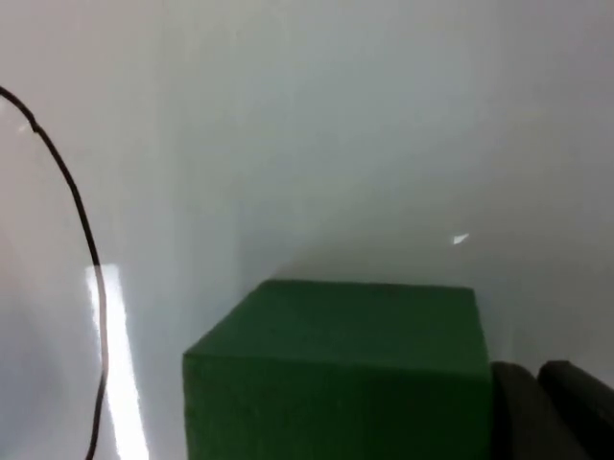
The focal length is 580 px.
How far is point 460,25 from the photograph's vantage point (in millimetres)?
128

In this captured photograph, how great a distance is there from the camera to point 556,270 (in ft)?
0.432

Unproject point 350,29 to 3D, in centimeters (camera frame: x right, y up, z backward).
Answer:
(1.0, 4.9, -13.3)

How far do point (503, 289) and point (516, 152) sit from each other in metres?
0.031

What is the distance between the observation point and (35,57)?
15.3cm

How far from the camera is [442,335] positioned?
0.108m

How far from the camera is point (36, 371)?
0.556 ft

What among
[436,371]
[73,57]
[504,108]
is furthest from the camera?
[73,57]

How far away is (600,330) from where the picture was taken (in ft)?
0.432

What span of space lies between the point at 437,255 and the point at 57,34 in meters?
0.111

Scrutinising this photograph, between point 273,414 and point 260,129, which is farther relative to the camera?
point 260,129

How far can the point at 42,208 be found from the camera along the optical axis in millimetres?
160

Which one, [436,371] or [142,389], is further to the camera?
[142,389]

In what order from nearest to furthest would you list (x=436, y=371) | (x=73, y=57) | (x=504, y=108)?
1. (x=436, y=371)
2. (x=504, y=108)
3. (x=73, y=57)

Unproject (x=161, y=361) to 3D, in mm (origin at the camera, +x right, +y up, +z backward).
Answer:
(-39, -31, -160)

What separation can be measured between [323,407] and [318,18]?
0.088 metres

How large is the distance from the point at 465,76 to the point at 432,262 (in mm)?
42

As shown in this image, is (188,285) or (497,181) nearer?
(497,181)

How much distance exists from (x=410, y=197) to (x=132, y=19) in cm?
8.1

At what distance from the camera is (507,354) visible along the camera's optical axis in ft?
0.451

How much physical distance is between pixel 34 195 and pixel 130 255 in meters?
0.032

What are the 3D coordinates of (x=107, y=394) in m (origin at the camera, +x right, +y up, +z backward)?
(-0.056, -0.042, -0.165)

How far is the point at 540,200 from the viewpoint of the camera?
130mm
